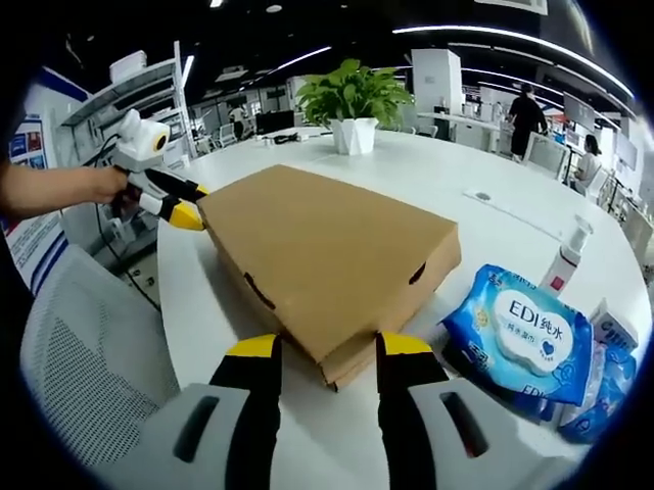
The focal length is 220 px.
Tell which is farther away: the surface at (293,354) or the surface at (464,192).
The surface at (464,192)

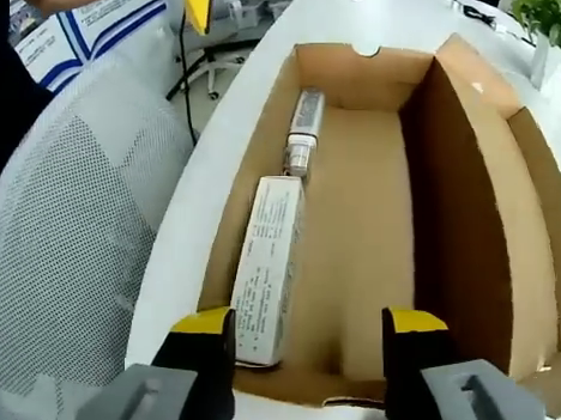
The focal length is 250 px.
Tell which is farther away: the white carton at (265,272) or the box at (379,217).
The box

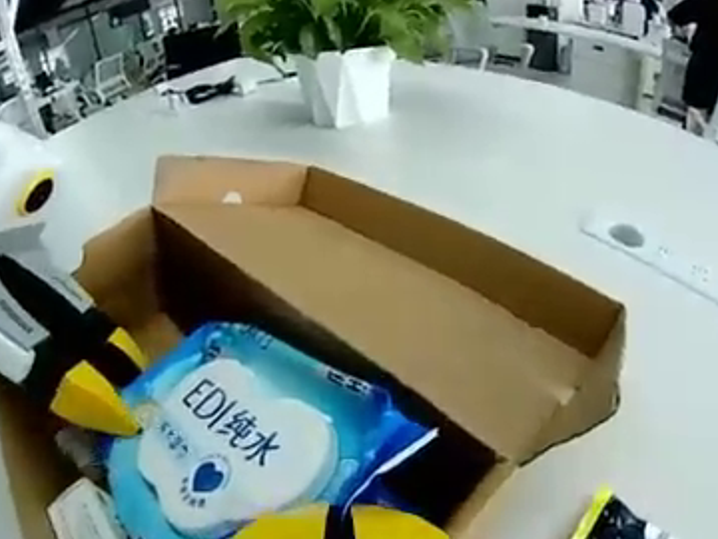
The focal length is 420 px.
Tell which is farther away: the potted plant at (342,8) or the built-in power strip at (691,272).
The potted plant

